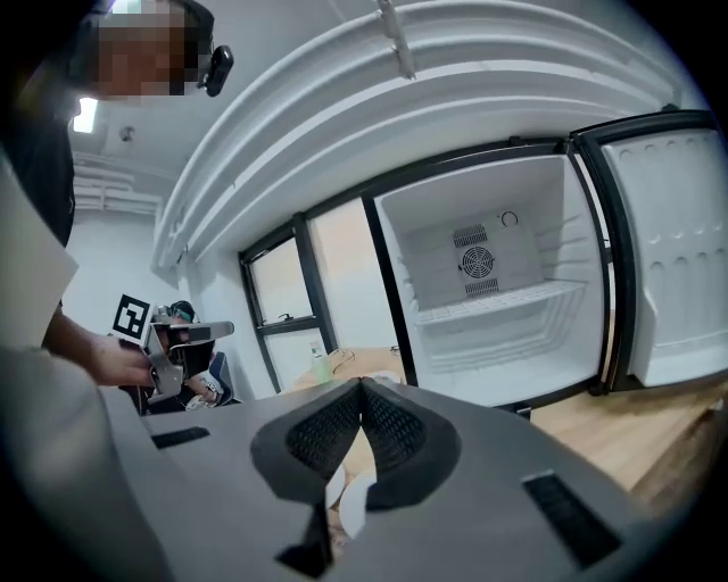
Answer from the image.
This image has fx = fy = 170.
Please report the distance between the lens and the spot at (406, 204). Round it. Spell it out.
Thirty centimetres
Is it the spot at (476, 164) or the spot at (290, 381) that's closer to the camera?
The spot at (476, 164)
Which has more distance from the camera: the spot at (479, 235) or the spot at (214, 371)?
The spot at (214, 371)
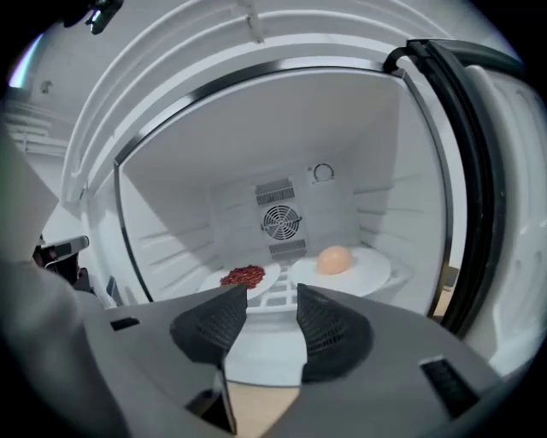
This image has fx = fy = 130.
Please report the distance between the lens and the spot at (195, 119). Round it. Spell it out.
Ten centimetres
Is it the spot at (265, 120) or the spot at (175, 256) that's closer to the camera?
The spot at (265, 120)
Which has more distance from the camera: the spot at (242, 185) or the spot at (235, 151)?
The spot at (242, 185)
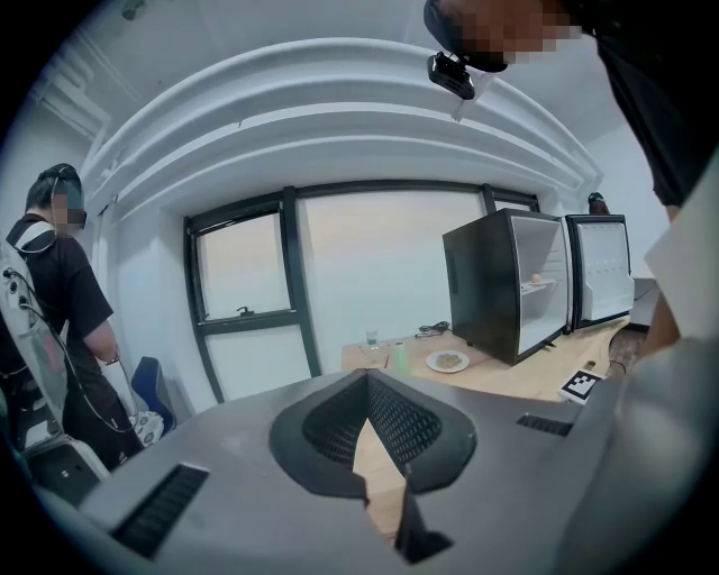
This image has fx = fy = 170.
Please report the distance between the lens and the spot at (354, 311). Round it. Spell it out.
One hundred fifteen centimetres
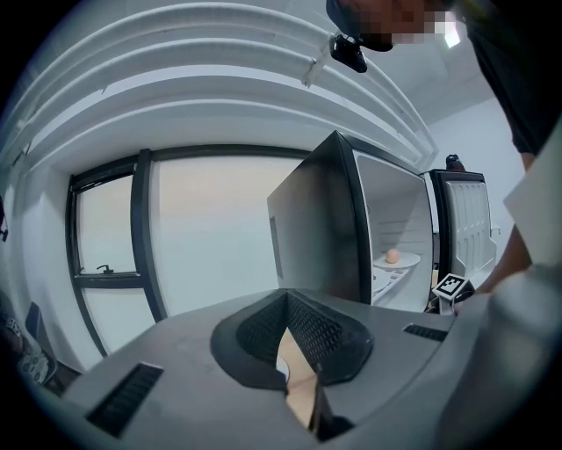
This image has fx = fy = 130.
Please report the distance between the lens and the spot at (162, 263). Round it. Spell it out.
Sixty-seven centimetres
